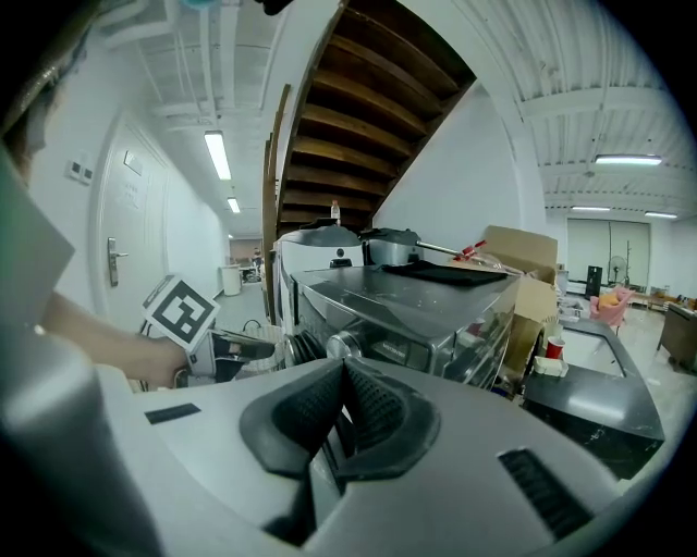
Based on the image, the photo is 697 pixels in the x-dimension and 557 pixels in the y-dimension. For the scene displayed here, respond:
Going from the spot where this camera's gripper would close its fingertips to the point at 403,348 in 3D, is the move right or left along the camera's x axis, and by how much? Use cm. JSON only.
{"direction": "right", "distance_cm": 5.7}

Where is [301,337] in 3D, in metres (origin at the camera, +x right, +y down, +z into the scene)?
(-0.115, 0.159, 0.397)

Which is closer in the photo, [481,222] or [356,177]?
[481,222]

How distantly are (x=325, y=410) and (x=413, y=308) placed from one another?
15.0cm

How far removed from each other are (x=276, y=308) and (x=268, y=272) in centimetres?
67.9

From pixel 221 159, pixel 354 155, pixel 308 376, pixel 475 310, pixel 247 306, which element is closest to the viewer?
pixel 308 376

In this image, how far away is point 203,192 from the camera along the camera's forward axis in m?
2.470

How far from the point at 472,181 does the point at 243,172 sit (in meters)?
3.479

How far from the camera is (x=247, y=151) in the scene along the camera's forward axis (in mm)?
1938

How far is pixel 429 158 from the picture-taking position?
1325mm

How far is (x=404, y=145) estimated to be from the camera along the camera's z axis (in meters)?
1.365

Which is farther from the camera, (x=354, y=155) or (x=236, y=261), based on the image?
(x=236, y=261)

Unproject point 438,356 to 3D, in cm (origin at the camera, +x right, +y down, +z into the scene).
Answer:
(7.4, 6.5, 11.4)

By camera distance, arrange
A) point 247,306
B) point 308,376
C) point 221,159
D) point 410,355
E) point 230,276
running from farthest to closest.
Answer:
point 230,276 → point 247,306 → point 221,159 → point 410,355 → point 308,376

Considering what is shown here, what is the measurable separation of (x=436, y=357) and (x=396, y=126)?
5.965ft

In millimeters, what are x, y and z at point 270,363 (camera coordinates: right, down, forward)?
(-440, 516, 843)

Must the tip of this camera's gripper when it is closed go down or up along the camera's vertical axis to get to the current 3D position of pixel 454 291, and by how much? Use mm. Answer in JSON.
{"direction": "up", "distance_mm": 25}

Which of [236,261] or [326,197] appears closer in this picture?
[326,197]

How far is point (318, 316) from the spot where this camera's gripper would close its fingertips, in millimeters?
189

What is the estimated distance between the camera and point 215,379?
0.151 metres

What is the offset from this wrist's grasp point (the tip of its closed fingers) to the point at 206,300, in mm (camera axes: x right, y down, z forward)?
(-154, -24, 49)

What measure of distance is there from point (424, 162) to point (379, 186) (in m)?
0.585

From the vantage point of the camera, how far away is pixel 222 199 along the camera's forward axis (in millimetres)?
3325

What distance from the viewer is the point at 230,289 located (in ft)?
11.726

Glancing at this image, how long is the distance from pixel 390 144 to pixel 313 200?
96.8 centimetres

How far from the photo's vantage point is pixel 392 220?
1.883 meters

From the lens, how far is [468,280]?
0.952ft
